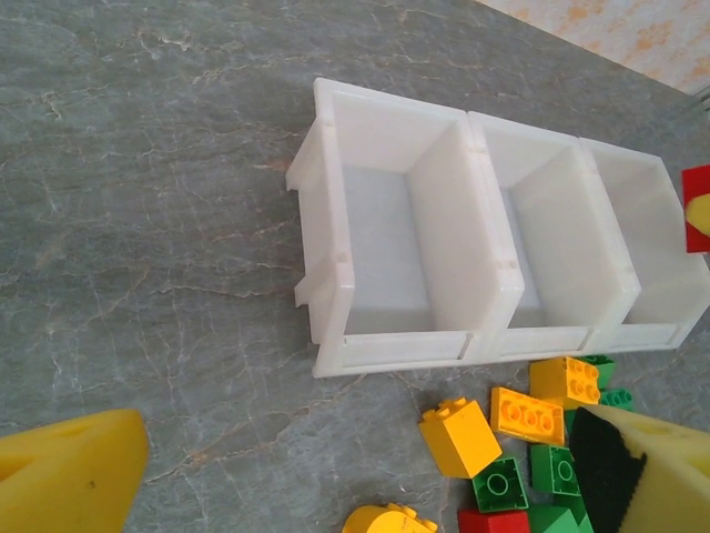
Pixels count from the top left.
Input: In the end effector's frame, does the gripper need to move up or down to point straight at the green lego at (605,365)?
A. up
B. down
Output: B
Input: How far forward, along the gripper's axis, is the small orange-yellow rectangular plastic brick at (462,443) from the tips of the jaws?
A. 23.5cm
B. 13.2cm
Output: B
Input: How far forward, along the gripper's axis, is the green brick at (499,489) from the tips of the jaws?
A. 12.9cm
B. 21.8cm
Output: A
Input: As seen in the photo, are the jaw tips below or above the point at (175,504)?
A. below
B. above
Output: B
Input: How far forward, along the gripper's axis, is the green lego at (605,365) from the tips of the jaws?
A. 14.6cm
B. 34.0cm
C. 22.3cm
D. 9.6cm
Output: C
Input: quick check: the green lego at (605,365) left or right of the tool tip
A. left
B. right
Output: B
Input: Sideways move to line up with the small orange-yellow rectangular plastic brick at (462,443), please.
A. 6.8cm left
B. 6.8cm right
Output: B
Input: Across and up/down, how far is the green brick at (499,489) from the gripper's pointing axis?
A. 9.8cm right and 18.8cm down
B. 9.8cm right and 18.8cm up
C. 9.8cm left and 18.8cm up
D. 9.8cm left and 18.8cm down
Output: A
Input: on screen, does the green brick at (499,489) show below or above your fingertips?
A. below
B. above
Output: A
